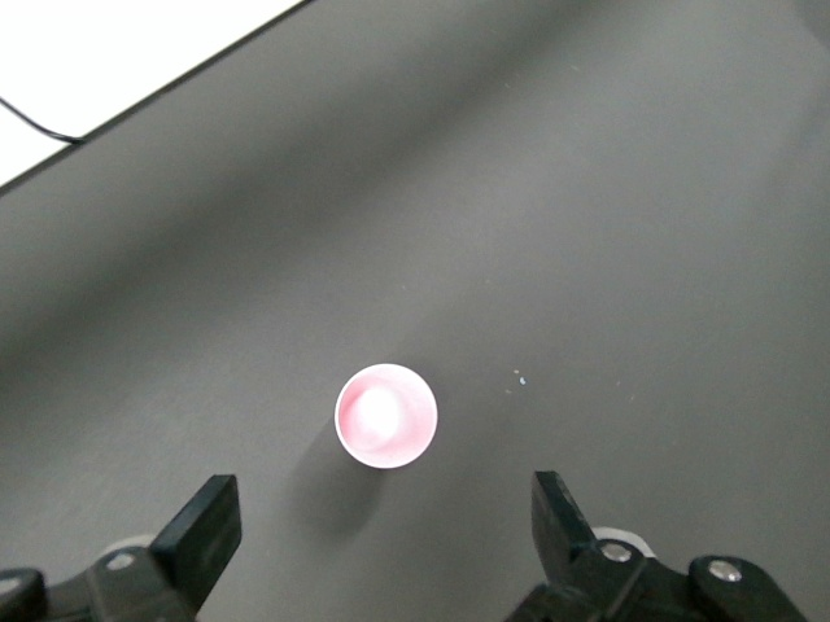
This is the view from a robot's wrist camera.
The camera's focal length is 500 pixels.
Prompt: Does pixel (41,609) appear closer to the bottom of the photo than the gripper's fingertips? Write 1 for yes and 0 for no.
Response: 1

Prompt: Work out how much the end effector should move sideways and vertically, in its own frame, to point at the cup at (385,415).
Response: 17 mm to the left, then 38 mm down

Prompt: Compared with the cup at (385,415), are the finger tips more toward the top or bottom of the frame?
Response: bottom

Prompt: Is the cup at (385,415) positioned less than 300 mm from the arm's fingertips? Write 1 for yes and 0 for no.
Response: 1

